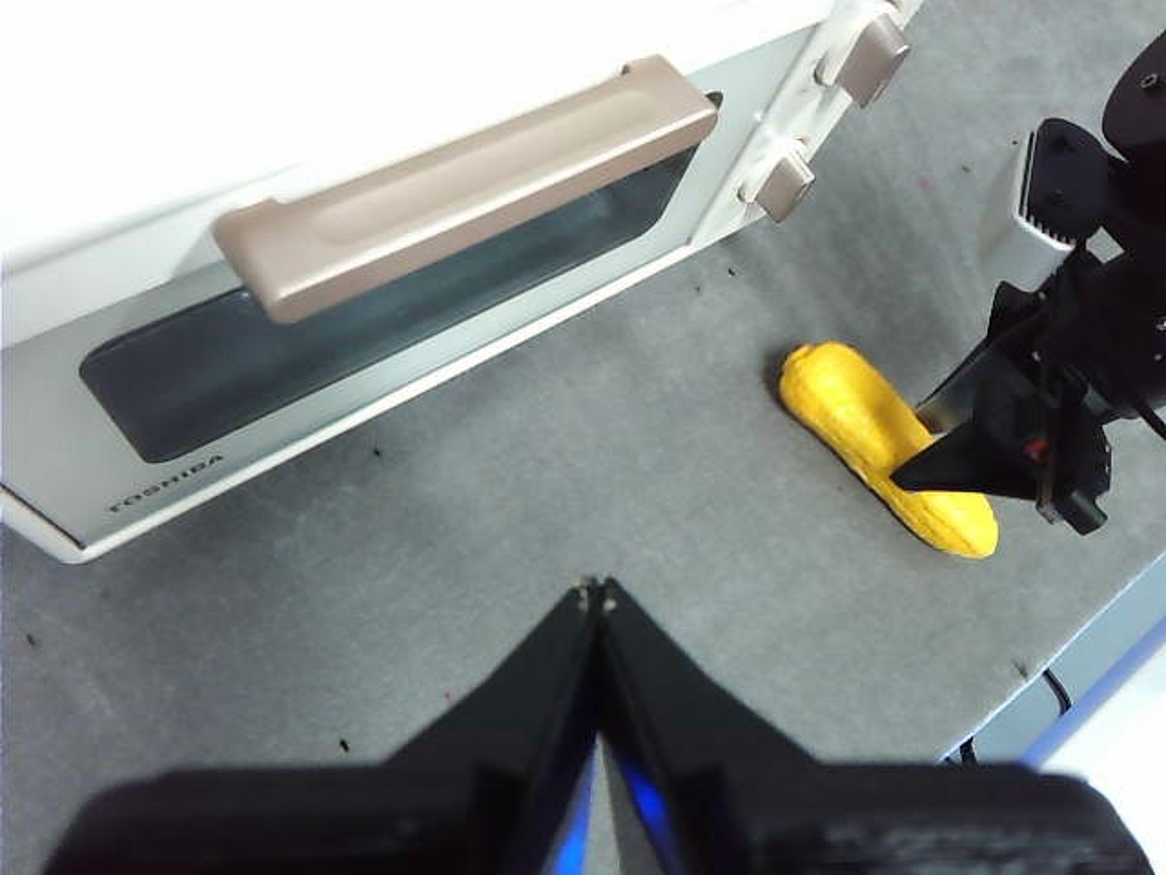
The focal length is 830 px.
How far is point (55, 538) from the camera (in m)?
0.28
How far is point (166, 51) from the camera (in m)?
0.19
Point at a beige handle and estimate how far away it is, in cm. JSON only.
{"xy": [317, 250], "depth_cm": 18.8}
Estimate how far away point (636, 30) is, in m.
0.22
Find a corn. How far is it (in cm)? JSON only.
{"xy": [831, 387], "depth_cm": 40.7}
